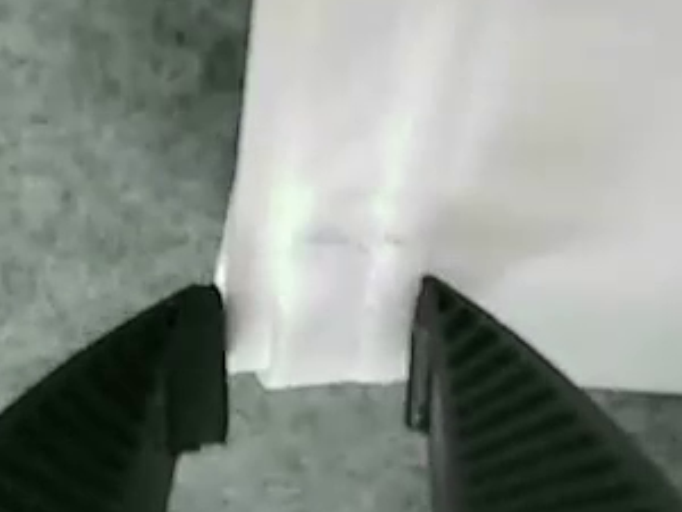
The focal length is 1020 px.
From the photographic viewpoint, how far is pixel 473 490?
96mm

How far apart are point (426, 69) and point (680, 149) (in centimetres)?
3.5

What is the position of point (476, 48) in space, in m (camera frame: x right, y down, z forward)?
(0.015, -0.023, 0.111)

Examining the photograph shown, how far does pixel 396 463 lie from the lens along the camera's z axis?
6.74 inches

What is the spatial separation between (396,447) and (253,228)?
0.06m

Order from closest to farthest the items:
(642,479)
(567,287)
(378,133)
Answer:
1. (642,479)
2. (378,133)
3. (567,287)

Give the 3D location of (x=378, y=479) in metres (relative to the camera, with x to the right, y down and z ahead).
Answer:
(0.006, 0.036, 0.174)

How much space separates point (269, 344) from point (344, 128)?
35 mm

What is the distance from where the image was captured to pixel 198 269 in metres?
0.13

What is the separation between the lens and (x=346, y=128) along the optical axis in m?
0.12

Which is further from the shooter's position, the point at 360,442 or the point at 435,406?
the point at 360,442

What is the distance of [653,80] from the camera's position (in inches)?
4.65

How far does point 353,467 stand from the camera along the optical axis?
171mm

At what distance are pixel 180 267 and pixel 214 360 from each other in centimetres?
1.7

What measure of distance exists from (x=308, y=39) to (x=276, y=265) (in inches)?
1.27

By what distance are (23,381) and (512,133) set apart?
78 millimetres

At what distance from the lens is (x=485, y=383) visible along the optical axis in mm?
110

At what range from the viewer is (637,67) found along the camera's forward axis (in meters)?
0.12

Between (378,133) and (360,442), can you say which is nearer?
(378,133)

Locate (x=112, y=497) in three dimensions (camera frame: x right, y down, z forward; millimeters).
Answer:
(-21, 22, 96)

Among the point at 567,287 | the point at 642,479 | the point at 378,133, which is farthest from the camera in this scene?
the point at 567,287

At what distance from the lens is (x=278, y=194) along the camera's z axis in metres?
0.12

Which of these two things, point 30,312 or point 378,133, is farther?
point 30,312
